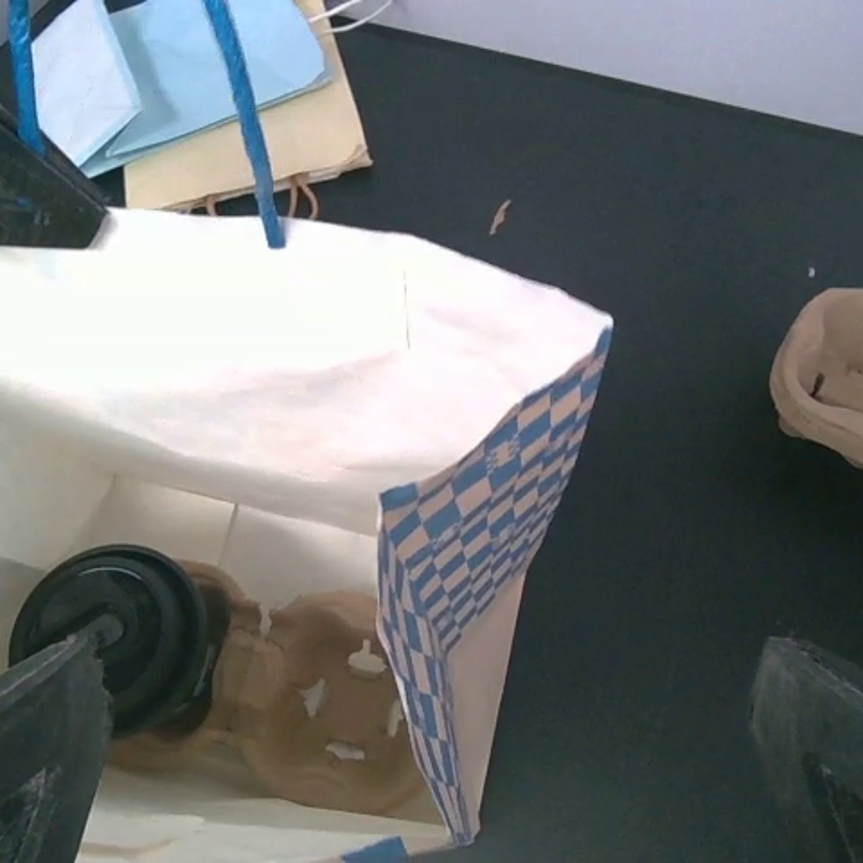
Operator: To spot the round black lid at <126, 594> near the beginning of an edge-to-edge sweep of the photo, should the sweep begin at the left or right edge?
Robot: Left
Operator: Ignoring the half of the frame that the round black lid at <126, 594> is in, which half remains to look at, right or left?
Robot: Right
